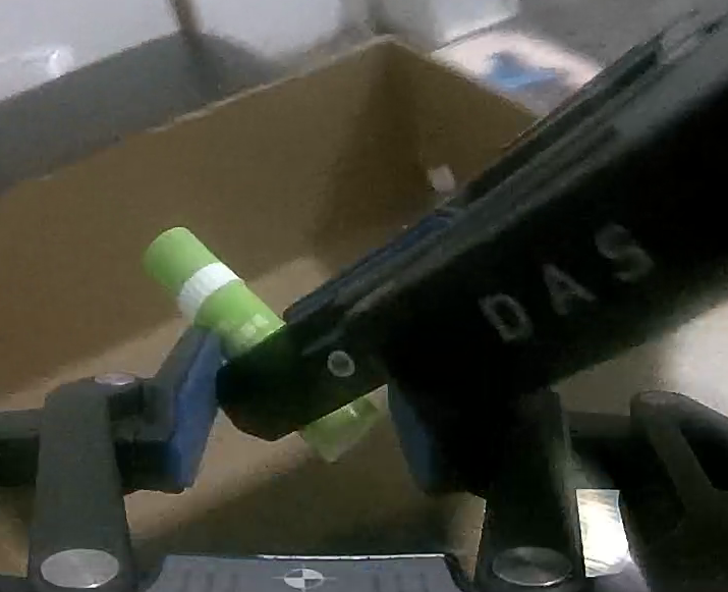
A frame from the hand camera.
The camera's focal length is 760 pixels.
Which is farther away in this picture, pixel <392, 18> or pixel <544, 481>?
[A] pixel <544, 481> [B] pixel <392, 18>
[B]
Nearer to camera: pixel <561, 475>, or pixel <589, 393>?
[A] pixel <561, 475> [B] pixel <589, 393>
[A]
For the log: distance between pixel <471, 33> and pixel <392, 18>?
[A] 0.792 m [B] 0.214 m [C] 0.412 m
[B]
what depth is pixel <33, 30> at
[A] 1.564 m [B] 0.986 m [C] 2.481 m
[A]
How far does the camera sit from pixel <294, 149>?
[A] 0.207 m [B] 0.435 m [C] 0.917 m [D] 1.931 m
[B]
